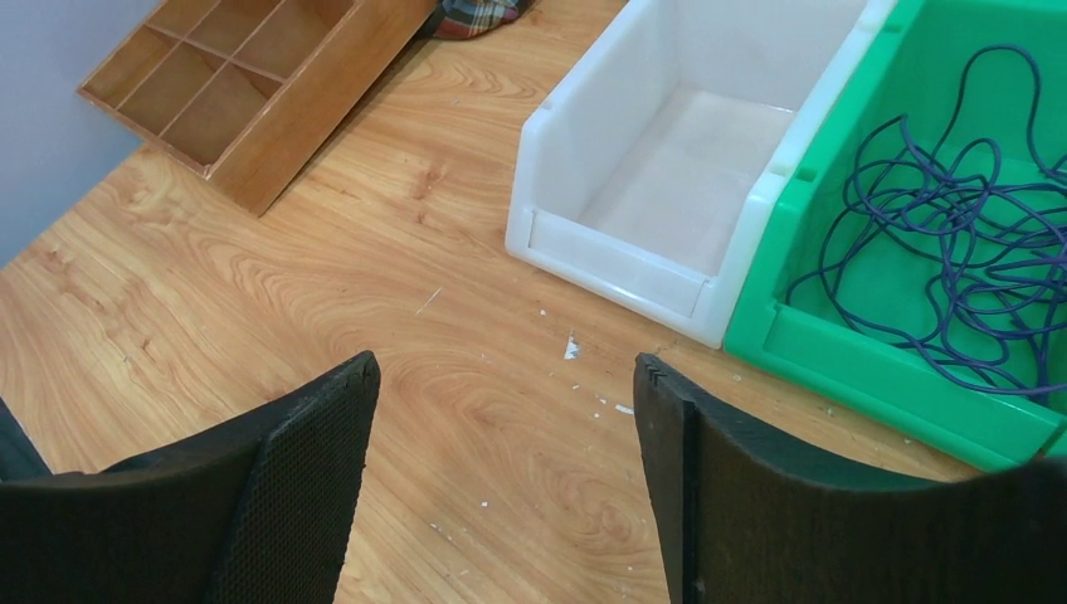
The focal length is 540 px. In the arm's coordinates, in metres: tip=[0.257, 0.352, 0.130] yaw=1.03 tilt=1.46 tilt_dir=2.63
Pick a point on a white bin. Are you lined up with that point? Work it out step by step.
White bin: at (672, 128)
Where the gripper would land, going straight down: (583, 482)
Gap right in the picture ≈ 0.069 m
Gap up in the picture ≈ 0.207 m
Picture right, in the arm's axes = (cos(yaw), sin(yaw)) = (cos(1.03), sin(1.03)) = (0.515, 0.857)
Picture up, in the arm's axes = (-sin(yaw), cos(yaw)) = (-0.857, 0.515)
Move = gap right × picture right + gap up × picture up = 0.069 × (0.515, 0.857) + 0.207 × (-0.857, 0.515) = (-0.142, 0.166) m
Goal = tip + move = (0.257, 0.352) + (-0.142, 0.166) = (0.115, 0.518) m
Distance to move = √((-0.142)² + 0.166²) = 0.218 m
Lined up (within 0.02 m)? 0.218 ≥ 0.02, so no
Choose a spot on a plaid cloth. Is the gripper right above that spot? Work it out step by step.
Plaid cloth: at (457, 24)
Where the gripper would land, going straight down: (583, 482)
Gap right in the picture ≈ -0.079 m
Gap up in the picture ≈ 0.362 m
Picture right, in the arm's axes = (cos(yaw), sin(yaw)) = (cos(1.03), sin(1.03)) = (0.515, 0.857)
Picture up, in the arm's axes = (-sin(yaw), cos(yaw)) = (-0.857, 0.515)
Move = gap right × picture right + gap up × picture up = -0.079 × (0.515, 0.857) + 0.362 × (-0.857, 0.515) = (-0.351, 0.119) m
Goal = tip + move = (0.257, 0.352) + (-0.351, 0.119) = (-0.094, 0.471) m
Distance to move = √((-0.351)² + 0.119²) = 0.371 m
Lined up (within 0.02 m)? 0.371 ≥ 0.02, so no
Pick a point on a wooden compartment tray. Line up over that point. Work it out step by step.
Wooden compartment tray: at (234, 78)
Where the gripper would land, going straight down: (583, 482)
Gap right in the picture ≈ -0.254 m
Gap up in the picture ≈ 0.316 m
Picture right, in the arm's axes = (cos(yaw), sin(yaw)) = (cos(1.03), sin(1.03)) = (0.515, 0.857)
Picture up, in the arm's axes = (-sin(yaw), cos(yaw)) = (-0.857, 0.515)
Move = gap right × picture right + gap up × picture up = -0.254 × (0.515, 0.857) + 0.316 × (-0.857, 0.515) = (-0.402, -0.055) m
Goal = tip + move = (0.257, 0.352) + (-0.402, -0.055) = (-0.145, 0.297) m
Distance to move = √((-0.402)² + (-0.055)²) = 0.406 m
Lined up before moving (within 0.02 m)? 0.406 ≥ 0.02, so no
